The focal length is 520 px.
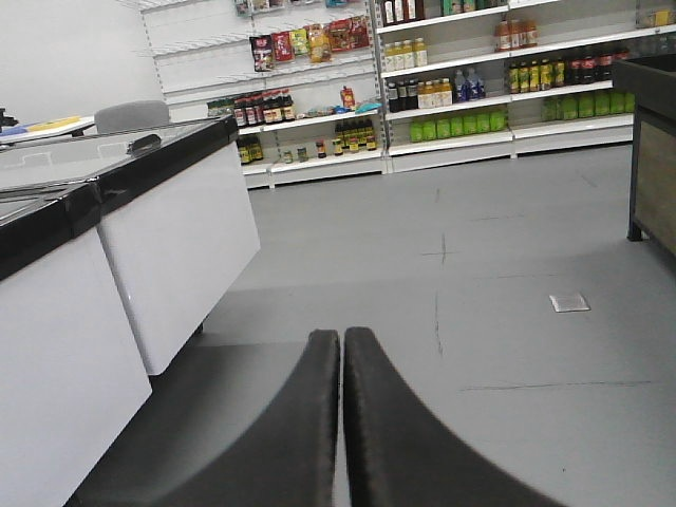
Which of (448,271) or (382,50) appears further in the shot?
(382,50)

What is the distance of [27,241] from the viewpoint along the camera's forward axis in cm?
90.2

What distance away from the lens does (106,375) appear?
1.091m

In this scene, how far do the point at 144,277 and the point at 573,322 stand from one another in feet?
4.507

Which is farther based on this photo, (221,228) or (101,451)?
(221,228)

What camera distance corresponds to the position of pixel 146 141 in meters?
1.480

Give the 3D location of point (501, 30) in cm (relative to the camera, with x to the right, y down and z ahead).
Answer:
(115.2, -145.2, 367.3)

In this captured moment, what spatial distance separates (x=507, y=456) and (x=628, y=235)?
140.4cm

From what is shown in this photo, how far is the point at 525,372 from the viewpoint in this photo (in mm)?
1580

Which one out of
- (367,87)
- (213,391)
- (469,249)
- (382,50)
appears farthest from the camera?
(367,87)

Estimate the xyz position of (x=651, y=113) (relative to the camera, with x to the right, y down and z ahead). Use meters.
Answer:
(1.138, -0.448, 1.899)

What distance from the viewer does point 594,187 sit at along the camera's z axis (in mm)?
2934

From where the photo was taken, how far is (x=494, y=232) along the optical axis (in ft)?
8.457

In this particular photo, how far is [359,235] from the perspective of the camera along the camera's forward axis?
2.858 m

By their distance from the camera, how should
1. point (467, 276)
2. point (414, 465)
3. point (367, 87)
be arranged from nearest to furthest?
1. point (414, 465)
2. point (467, 276)
3. point (367, 87)

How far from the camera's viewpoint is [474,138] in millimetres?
3859

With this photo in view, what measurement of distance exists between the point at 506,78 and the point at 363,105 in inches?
42.15

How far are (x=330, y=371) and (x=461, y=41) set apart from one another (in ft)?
13.708

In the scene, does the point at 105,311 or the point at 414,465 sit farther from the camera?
the point at 105,311

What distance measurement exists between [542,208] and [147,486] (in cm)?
224.7

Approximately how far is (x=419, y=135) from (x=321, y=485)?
4.064 metres

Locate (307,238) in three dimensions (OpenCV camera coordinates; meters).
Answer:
(-0.163, 0.006, 2.964)

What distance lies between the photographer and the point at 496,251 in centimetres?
237.5
